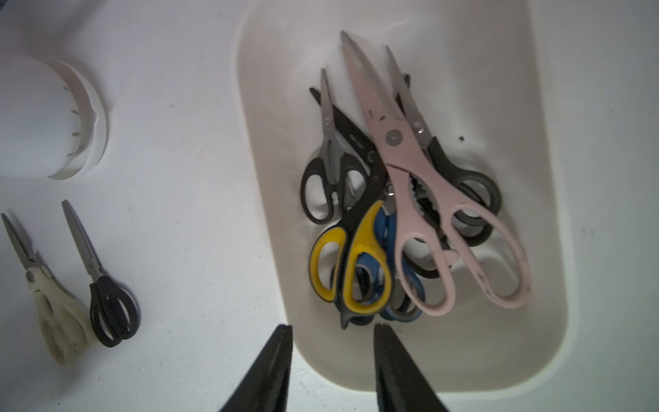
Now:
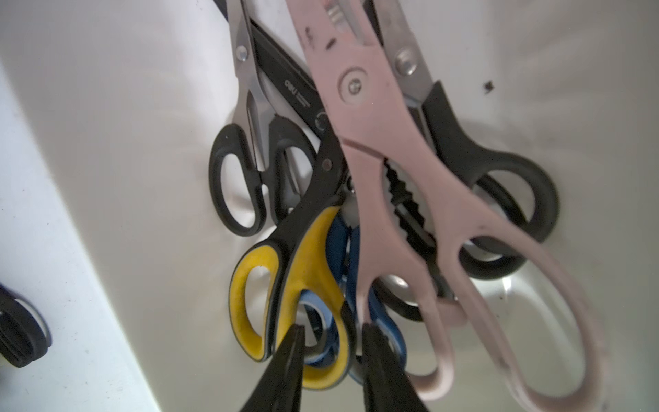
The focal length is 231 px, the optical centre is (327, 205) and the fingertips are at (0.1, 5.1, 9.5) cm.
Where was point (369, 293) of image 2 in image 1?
[404, 247]
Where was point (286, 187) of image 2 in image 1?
[347, 195]
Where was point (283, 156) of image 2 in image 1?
[346, 177]
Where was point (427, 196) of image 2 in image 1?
[433, 190]
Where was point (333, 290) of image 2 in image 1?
[383, 247]
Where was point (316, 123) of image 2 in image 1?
[368, 157]
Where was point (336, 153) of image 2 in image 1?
[381, 172]
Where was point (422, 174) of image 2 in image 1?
[430, 180]
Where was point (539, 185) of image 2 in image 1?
[490, 187]
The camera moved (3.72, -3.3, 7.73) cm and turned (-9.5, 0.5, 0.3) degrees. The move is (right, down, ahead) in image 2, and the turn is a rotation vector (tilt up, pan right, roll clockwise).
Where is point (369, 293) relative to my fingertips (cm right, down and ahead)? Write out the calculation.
In image 1: (404, 247)
Lens distortion: small
Without the rotation = (404, 247) rotated by (9.5, -0.5, -0.3) degrees = (401, 208)
Parallax in y = 208 - 293 = -85 px
Pixels from centre = 208 - 205 = 3 px
Depth = (focal length × move down - pixels from centre × move ahead) / parallax = (231 × (-3.3) - 3 × 7.73) / (-85) = (-762.3 - 23.19) / (-85) = -785.49 / (-85) = 9.2 cm
Right of the camera ≈ 1.7 cm
Down from the camera ≈ 3.3 cm
Offset = (right, down, depth) - fingertips = (1.7, 3.3, 9.2) - (0.1, 5.1, 9.5) = (1.6, -1.8, -0.3) cm
Between the fingers? maybe
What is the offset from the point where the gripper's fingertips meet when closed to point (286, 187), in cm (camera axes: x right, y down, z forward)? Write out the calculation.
In image 1: (347, 195)
Lens distortion: small
Without the rotation = (347, 195) rotated by (9.5, -0.5, -0.3) degrees = (345, 156)
Parallax in x = 345 - 286 = 59 px
Pixels from centre = 345 - 327 = 18 px
Depth = (focal length × move right - pixels from centre × move ahead) / parallax = (231 × 3.72 - 18 × 7.73) / 59 = (859.32 - 139.14) / 59 = 720.18 / 59 = 12.2 cm
Right of the camera = (x - centre x) × depth / focal length = (286 - 327) × 12.2 / 231 = -2.2 cm
Down from the camera = (y - centre y) × depth / focal length = (187 - 205) × 12.2 / 231 = -1.0 cm
Offset = (right, down, depth) - fingertips = (-2.2, -1.0, 12.2) - (0.1, 5.1, 9.5) = (-2.3, -6.1, 2.7) cm
Between the fingers? no
